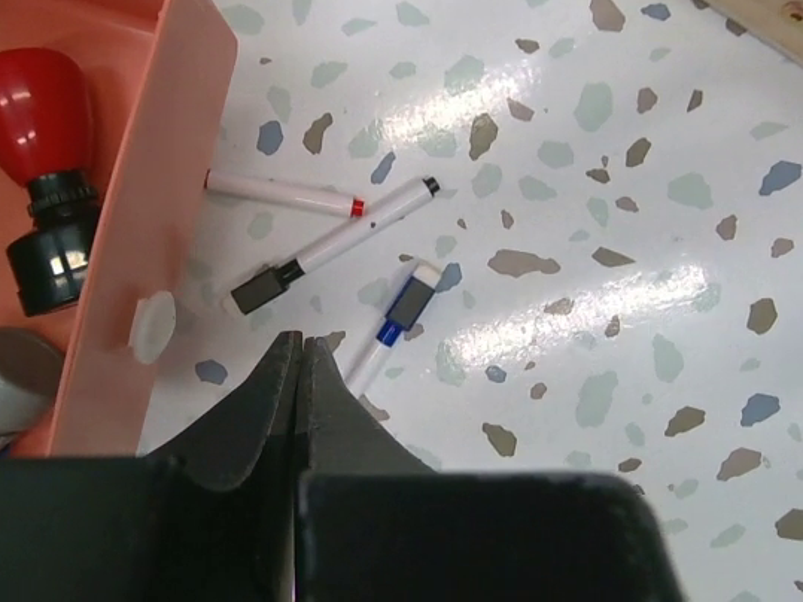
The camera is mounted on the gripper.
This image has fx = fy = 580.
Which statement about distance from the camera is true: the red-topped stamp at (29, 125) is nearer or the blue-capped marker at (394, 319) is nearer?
the red-topped stamp is nearer
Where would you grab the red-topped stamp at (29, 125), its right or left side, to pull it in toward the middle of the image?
right
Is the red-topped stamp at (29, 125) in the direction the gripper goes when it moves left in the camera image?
yes
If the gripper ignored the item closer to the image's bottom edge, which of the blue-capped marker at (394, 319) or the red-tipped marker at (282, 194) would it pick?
the red-tipped marker
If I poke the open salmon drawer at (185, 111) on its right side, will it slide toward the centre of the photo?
no
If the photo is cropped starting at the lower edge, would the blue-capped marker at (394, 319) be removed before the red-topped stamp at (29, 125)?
yes
